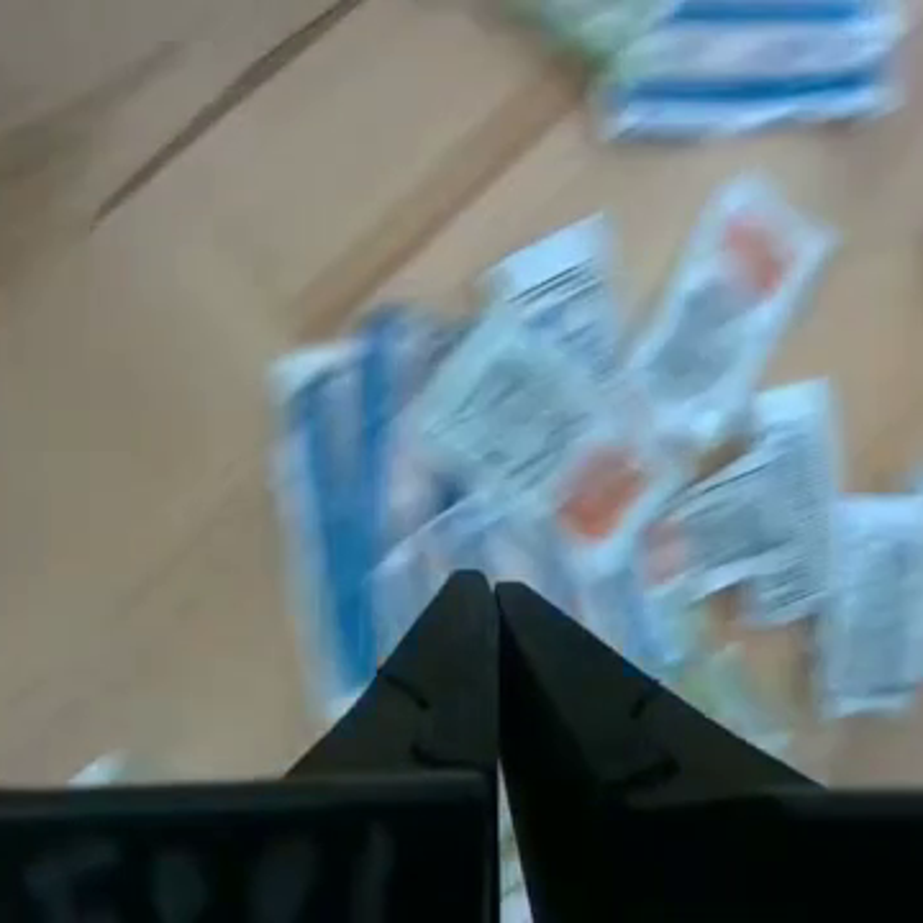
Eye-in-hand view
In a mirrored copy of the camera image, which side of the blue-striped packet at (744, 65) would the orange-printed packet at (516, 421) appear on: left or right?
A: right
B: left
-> A
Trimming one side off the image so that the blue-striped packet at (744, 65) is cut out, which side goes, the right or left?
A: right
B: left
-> A
